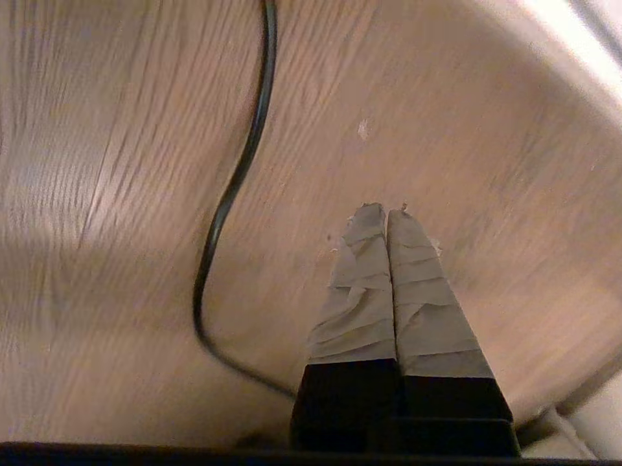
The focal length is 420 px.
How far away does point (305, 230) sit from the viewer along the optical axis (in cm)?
39.5

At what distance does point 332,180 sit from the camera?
0.371 metres

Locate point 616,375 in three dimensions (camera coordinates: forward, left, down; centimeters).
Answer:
(187.5, -145.1, 67.6)

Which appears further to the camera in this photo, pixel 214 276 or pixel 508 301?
pixel 508 301

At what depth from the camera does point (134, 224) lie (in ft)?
1.013

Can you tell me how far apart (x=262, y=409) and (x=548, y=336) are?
0.920 m

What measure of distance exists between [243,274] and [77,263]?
135 millimetres

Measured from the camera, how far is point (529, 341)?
107.0 cm

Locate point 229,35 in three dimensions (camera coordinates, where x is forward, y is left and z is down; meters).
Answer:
(0.256, 0.048, -0.118)

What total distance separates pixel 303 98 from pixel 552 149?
1.228 feet

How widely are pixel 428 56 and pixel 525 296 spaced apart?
2.159 feet

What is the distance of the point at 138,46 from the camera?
0.782ft

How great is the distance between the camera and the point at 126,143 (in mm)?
270

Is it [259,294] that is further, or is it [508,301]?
[508,301]

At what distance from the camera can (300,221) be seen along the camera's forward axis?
385 millimetres

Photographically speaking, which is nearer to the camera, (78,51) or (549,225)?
(78,51)

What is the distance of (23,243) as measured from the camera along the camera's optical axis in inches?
11.09

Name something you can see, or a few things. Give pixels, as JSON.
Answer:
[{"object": "black cable", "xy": [230, 193]}]
